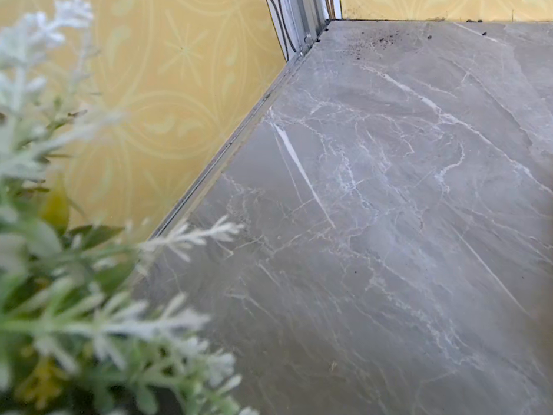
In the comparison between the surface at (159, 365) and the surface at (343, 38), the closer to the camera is the surface at (159, 365).
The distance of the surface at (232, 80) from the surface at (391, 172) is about 23 cm.
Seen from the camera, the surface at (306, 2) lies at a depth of 49 cm.
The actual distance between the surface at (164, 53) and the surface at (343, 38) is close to 20 cm.
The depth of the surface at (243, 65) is 45 cm.
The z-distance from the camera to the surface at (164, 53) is 36 cm.
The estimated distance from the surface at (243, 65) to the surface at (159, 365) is 40 cm.
